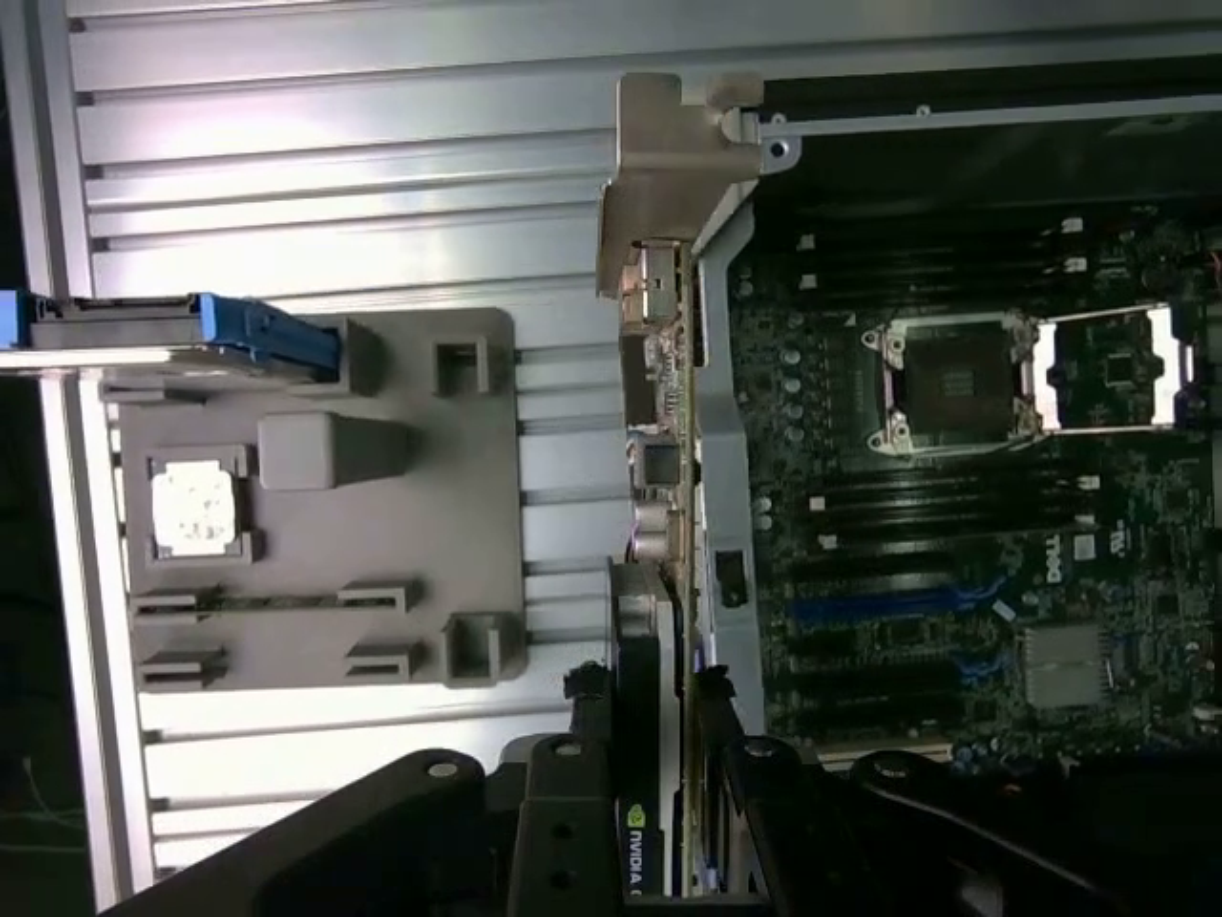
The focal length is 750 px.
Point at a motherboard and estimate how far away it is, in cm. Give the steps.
Location: (974, 390)
Edge pixels: (974, 212), (986, 768)
Size in the image = √((986 - 974)² + (768 - 212)²) = 556 px
Real size ≈ 30.5 cm
Depth = focal length × real size / size in the image = 750 × 30.5 / 556 = 41.1 cm
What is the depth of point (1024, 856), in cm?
8.1
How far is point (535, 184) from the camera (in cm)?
41.5
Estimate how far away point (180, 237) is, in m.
0.417
